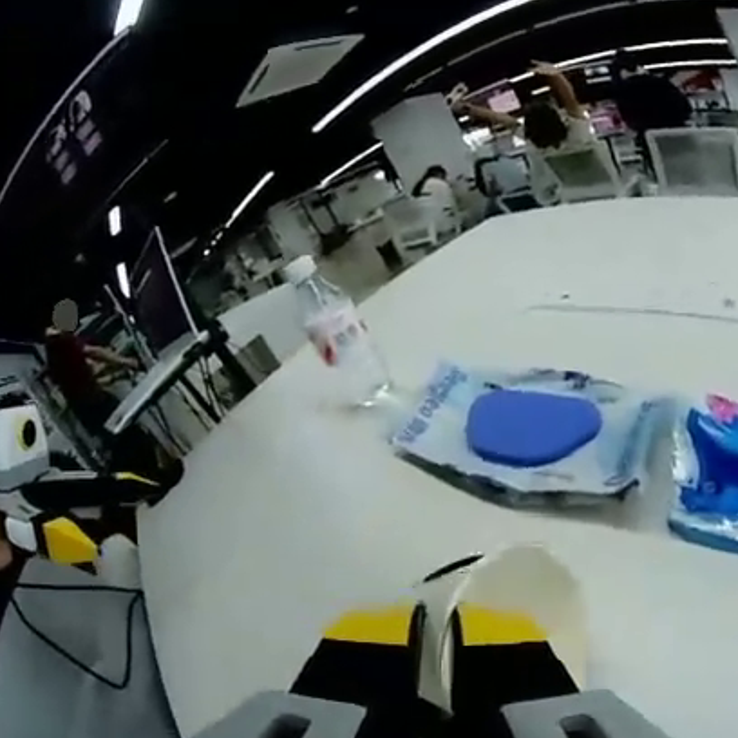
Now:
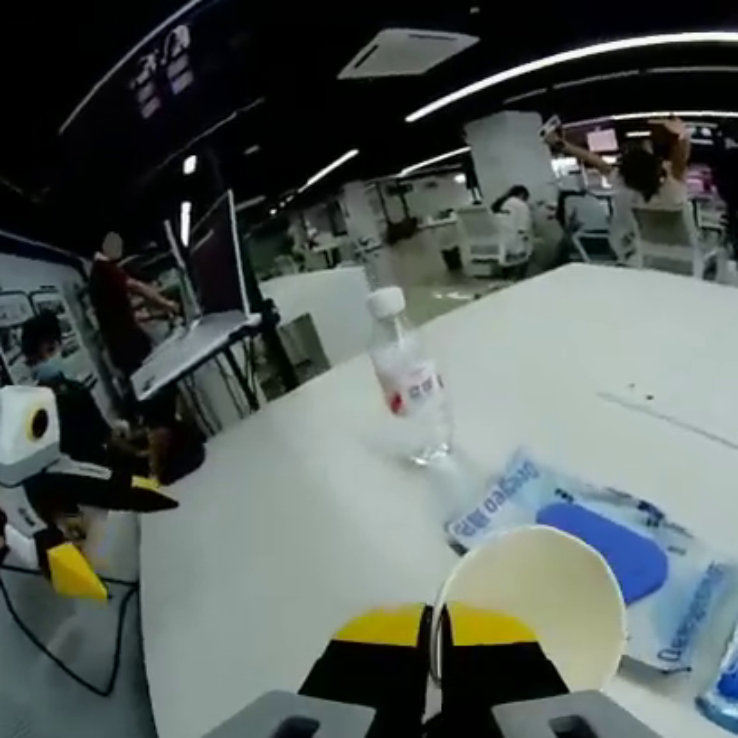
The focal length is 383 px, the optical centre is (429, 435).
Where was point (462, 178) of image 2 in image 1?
[381, 174]
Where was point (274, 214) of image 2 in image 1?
[208, 254]
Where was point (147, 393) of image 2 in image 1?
[120, 425]
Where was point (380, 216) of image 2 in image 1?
[311, 230]
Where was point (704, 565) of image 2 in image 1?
[637, 404]
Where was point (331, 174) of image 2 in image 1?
[254, 201]
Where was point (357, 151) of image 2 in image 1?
[272, 172]
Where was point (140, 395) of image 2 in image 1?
[114, 428]
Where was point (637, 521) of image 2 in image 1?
[564, 388]
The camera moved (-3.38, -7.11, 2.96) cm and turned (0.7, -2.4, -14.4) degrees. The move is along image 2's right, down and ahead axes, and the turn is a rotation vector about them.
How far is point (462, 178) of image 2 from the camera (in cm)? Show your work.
In image 1: (381, 174)
Lens distortion: too large to triangulate
Depth by eye ≈ 455.4 cm
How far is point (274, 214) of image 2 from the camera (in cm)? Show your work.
In image 1: (208, 254)
Lens distortion: too large to triangulate
Depth by eye ≈ 446.7 cm
